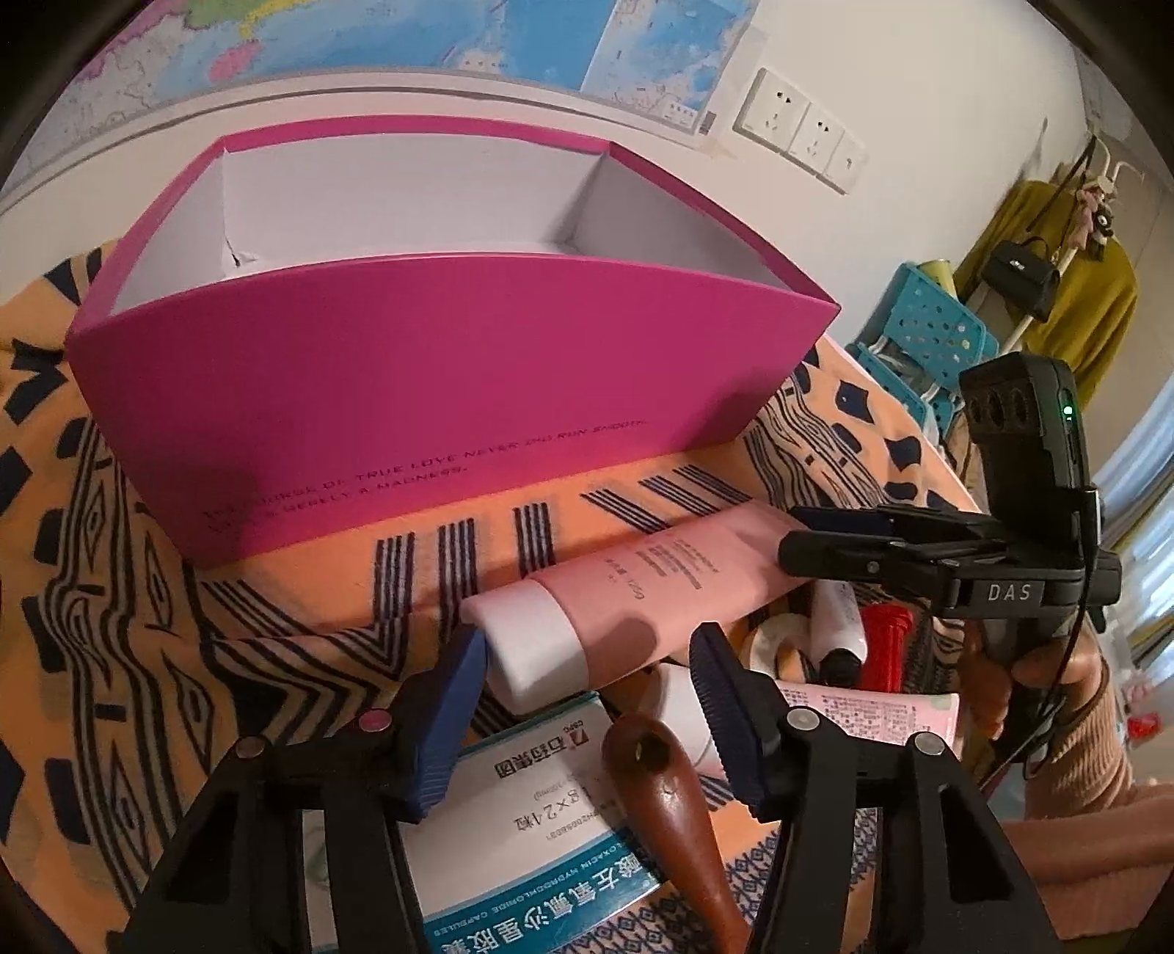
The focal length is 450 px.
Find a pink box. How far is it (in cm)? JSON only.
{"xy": [356, 319], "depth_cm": 8.6}
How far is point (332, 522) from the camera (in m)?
0.142
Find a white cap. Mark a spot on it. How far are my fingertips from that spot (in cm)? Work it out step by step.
Where the fingertips would meet: at (587, 634), depth ≈ 13.1 cm
White cap: at (536, 650), depth ≈ 11.8 cm
Forward = object depth - fingertip depth = 11.8 - 13.1 = -1.3 cm
Right of the fingertips ≈ -1.4 cm
Down from the fingertips ≈ 0.1 cm
Straight-line distance = √(forward² + right² + down²) = √((-1.3)² + (-1.4)² + 0.1²) = 1.9 cm
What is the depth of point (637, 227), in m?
0.278
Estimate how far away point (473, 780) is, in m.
0.102
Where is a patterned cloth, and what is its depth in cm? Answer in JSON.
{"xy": [303, 643], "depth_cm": 10.9}
